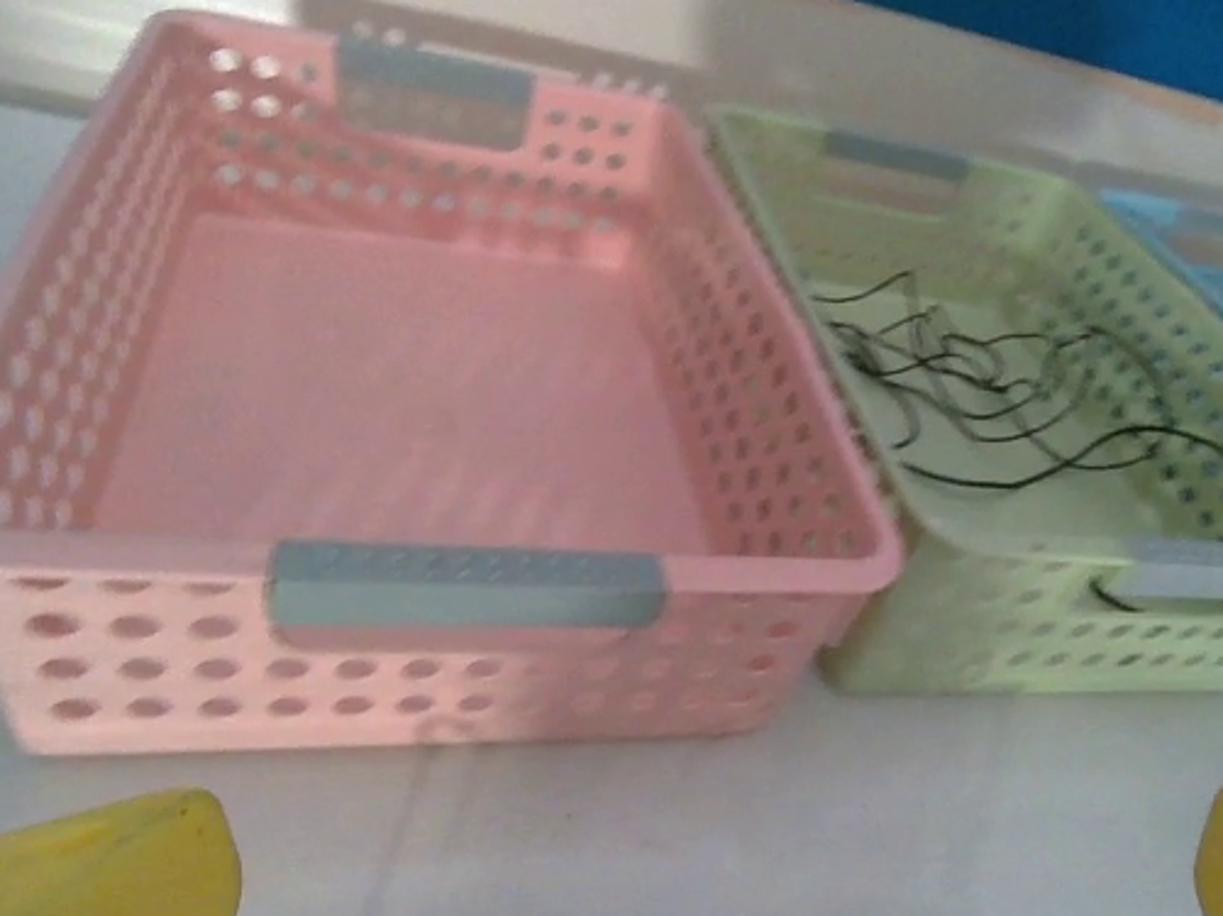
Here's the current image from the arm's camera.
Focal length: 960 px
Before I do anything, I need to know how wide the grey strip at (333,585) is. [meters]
0.016 m wide.
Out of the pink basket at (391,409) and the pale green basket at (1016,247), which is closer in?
Looks like the pink basket.
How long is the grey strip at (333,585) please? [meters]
Best guess, 0.078 m.
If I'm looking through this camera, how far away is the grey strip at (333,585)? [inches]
I'd say 7.2 in.
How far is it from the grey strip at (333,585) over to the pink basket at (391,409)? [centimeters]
Approximately 17.5 cm.
